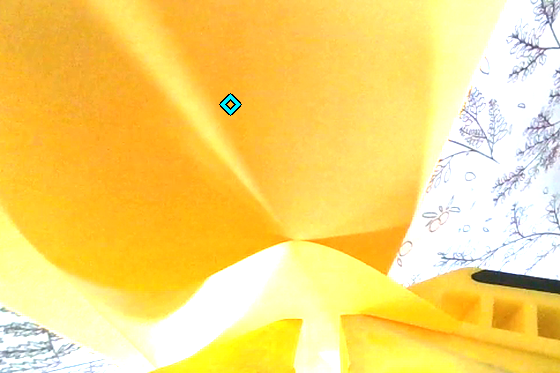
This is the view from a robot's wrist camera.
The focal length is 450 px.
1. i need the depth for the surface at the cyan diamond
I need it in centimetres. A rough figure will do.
8
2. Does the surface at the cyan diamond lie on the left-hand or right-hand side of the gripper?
left
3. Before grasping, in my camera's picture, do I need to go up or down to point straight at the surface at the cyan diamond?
up
